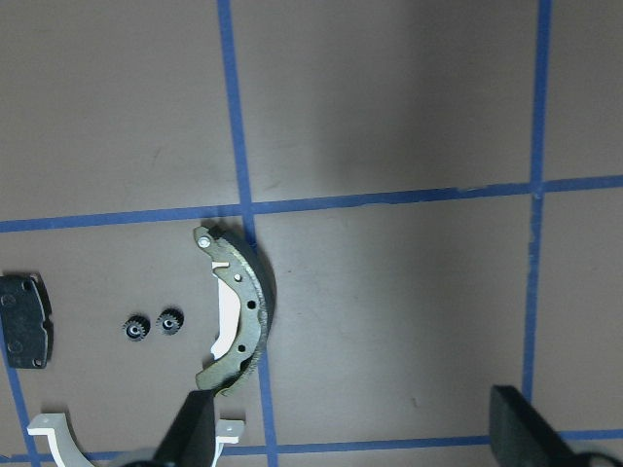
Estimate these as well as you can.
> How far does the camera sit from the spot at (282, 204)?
0.384m
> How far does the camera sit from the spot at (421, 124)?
0.363m
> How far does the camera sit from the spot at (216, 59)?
0.357m
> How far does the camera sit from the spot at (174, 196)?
0.385m
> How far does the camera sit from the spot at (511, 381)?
0.417m
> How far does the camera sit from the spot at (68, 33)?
0.356m
